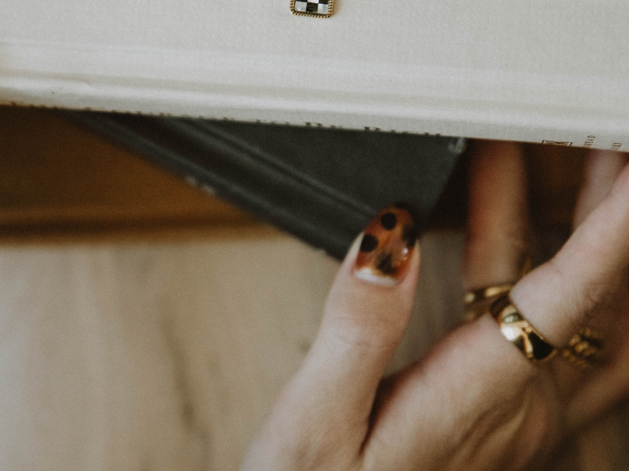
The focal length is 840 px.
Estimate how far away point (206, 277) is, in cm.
28.6
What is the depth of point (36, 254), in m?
0.28
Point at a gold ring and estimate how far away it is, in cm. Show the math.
Position in the image: (521, 331)
Endpoints: (493, 301), (548, 360)
Span in pixels = √((548 - 493)² + (360 - 301)²) = 81 px
Real span ≈ 2.2 cm
Distance from the camera = focal length · real span / span in pixels = 840 · 2.2 / 81 = 22.8 cm
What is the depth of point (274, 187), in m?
0.24
